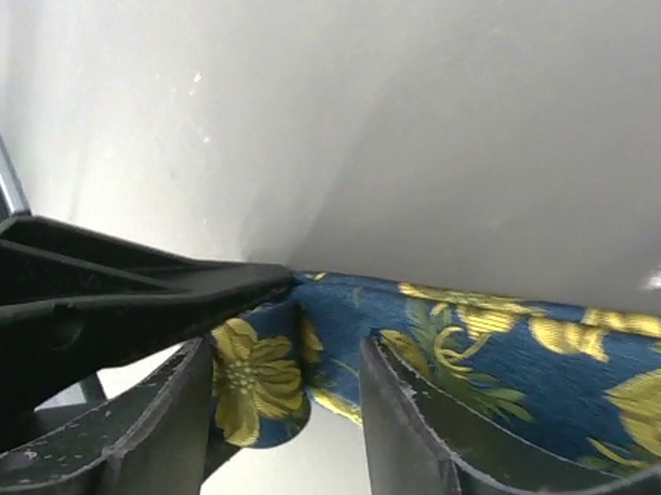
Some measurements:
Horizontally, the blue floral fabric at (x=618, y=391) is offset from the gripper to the right.
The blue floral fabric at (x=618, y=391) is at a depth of 4 in.
